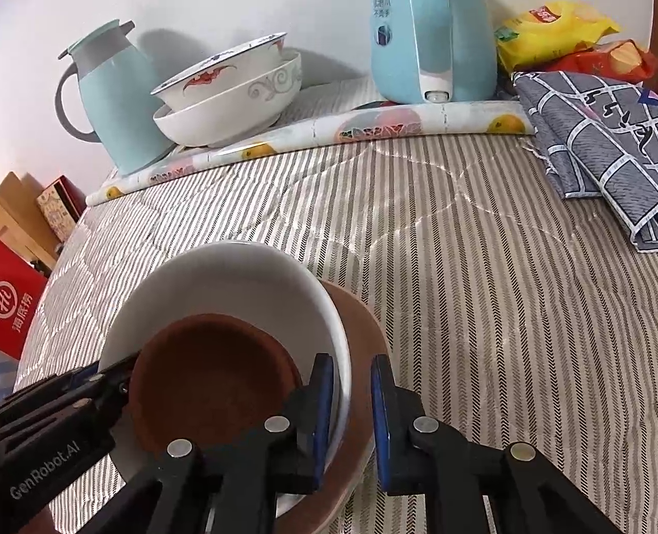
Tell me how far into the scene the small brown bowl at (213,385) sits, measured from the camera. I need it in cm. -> It's roughly 12.2 cm from the lens.
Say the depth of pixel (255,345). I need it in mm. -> Somewhere near 123 mm.
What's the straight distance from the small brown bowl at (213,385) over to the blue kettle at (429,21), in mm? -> ~273 mm
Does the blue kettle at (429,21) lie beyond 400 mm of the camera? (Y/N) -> N.
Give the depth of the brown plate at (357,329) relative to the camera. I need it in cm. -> Maybe 14.2 cm.
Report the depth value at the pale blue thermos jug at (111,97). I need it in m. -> The depth is 0.311 m.
